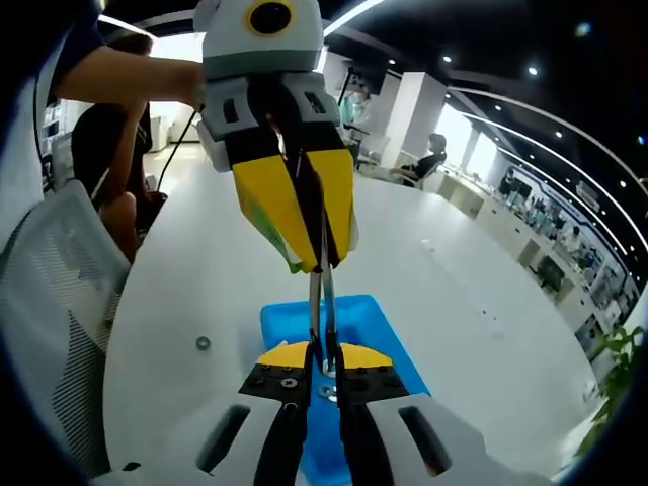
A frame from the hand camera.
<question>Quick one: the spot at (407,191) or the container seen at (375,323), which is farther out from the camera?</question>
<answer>spot at (407,191)</answer>
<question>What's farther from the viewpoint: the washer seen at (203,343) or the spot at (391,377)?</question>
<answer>washer seen at (203,343)</answer>
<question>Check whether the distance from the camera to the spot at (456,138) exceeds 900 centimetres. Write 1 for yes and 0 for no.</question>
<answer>0</answer>
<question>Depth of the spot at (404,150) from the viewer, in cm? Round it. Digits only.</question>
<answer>364</answer>
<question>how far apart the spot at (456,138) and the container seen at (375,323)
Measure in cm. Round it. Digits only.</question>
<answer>518</answer>
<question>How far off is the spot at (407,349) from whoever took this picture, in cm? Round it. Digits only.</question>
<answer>24</answer>
